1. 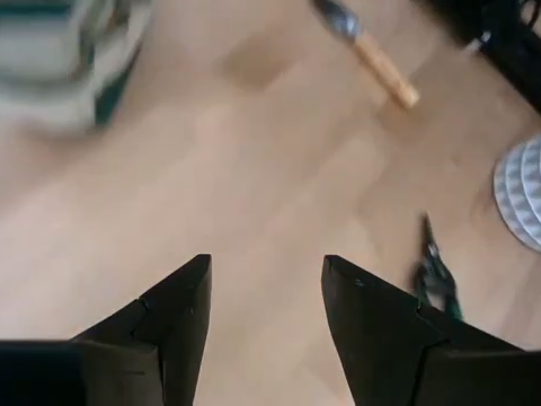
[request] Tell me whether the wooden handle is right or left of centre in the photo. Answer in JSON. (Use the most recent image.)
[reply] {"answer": "right"}
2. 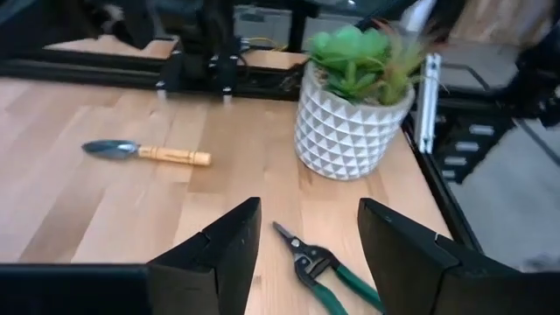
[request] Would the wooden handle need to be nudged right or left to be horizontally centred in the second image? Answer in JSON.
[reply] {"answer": "right"}
